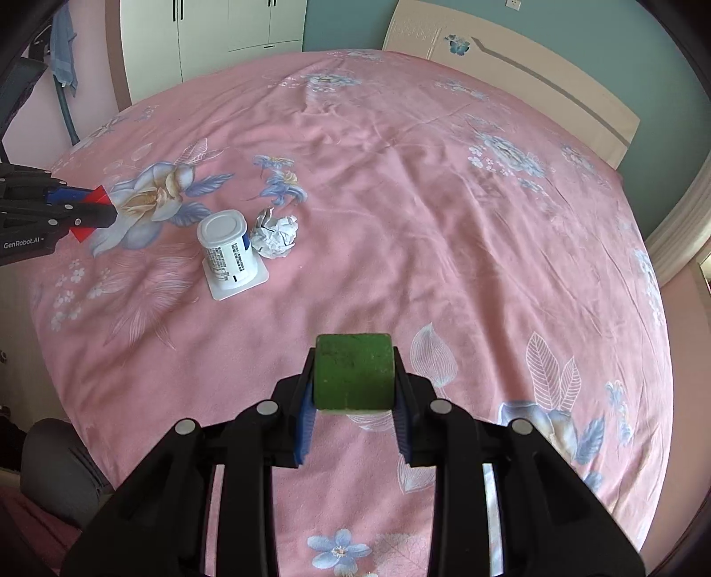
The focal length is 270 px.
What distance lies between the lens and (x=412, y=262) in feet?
1.00

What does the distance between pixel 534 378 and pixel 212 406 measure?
0.32m

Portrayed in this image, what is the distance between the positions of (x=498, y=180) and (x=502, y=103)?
1.01m

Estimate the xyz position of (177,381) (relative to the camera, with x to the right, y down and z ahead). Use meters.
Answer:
(-0.153, 0.080, 0.193)

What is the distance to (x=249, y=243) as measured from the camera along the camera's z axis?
240 mm

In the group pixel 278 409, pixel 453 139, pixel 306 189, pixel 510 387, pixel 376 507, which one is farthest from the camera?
pixel 453 139

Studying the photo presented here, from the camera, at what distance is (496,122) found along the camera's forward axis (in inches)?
28.62

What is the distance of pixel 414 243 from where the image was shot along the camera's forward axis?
0.32 meters

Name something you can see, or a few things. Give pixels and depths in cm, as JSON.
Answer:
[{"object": "green block", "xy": [354, 372], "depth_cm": 9.5}]

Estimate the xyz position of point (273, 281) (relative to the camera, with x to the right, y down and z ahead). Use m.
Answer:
(-0.079, -0.010, 0.267)

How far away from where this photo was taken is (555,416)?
21.4 centimetres

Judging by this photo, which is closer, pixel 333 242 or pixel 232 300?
pixel 232 300

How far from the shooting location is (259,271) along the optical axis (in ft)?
0.88

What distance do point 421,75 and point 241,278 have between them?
4.288 feet

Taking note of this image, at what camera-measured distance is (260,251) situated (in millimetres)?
262

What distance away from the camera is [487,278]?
1.004ft

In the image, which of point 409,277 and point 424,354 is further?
point 409,277

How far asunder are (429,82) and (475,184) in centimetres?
83.9
